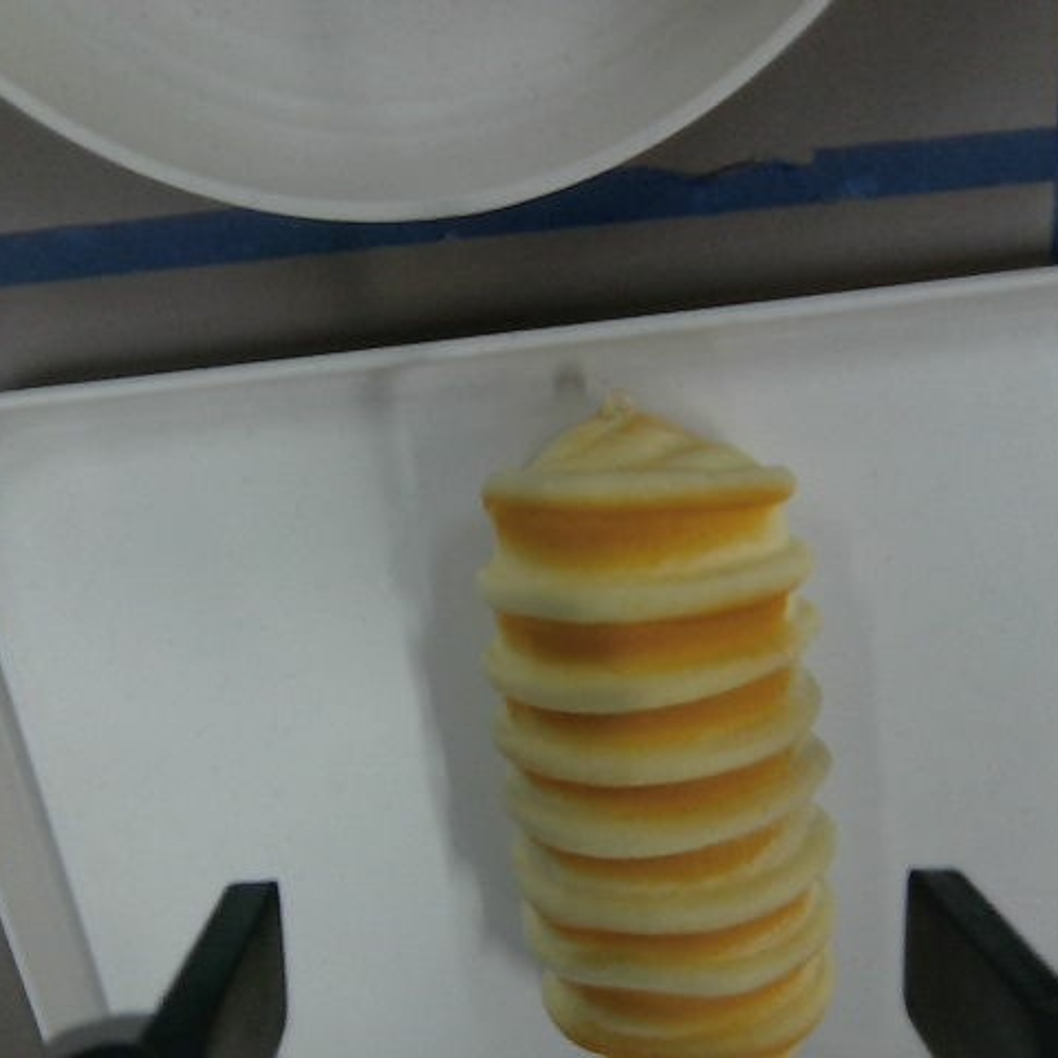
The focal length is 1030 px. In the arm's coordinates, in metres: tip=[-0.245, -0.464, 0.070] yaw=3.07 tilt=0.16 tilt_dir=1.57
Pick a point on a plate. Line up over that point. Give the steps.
Plate: at (303, 109)
Where the gripper would land: (572, 787)
Offset right in the image ≈ -0.046 m
Offset up in the image ≈ 0.122 m
Image right, in the arm's axes = (cos(yaw), sin(yaw)) = (cos(3.07), sin(3.07)) = (-0.997, 0.072)
Image up, in the arm's axes = (-sin(yaw), cos(yaw)) = (-0.072, -0.997)
Move = offset right · image right + offset up · image up = -0.046 · (-0.997, 0.072) + 0.122 · (-0.072, -0.997) = (0.037, -0.125) m
New position = tip + move = (-0.245, -0.464) + (0.037, -0.125) = (-0.208, -0.589) m
Length of the move = √(0.037² + (-0.125)²) = 0.130 m
Lined up before moving (within 0.02 m)? 0.130 ≥ 0.02, so no
